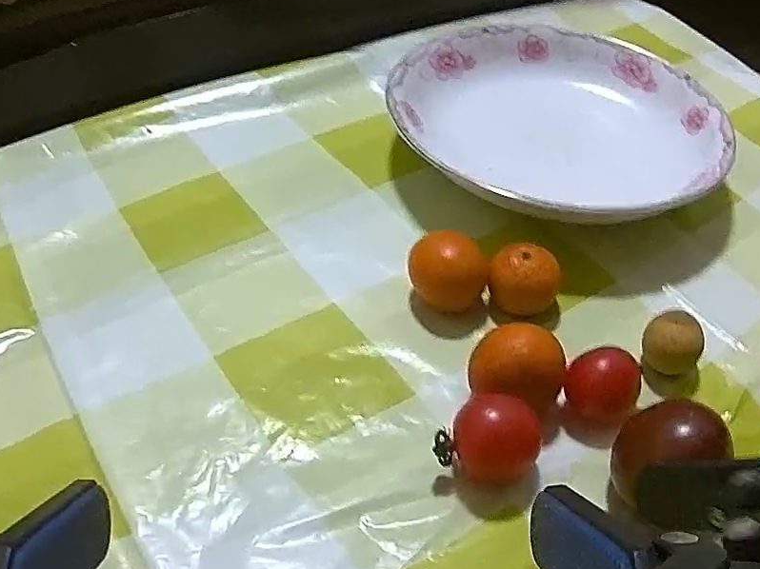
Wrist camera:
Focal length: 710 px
Q1. If objects in the photo were listed from top to bottom, which of the red tomato seen at x=603, y=381 or the small orange seen at x=445, y=264 would come earlier?
A1. The small orange.

Q2. If the small orange seen at x=445, y=264 were pushed toward the left edge of the photo, would it get horizontally farther from the red tomato seen at x=603, y=381?
A2. Yes.

Q3. Which of the image's two halves, left or right, should you print if you want the red tomato seen at x=603, y=381 in the print?
A3. Right.

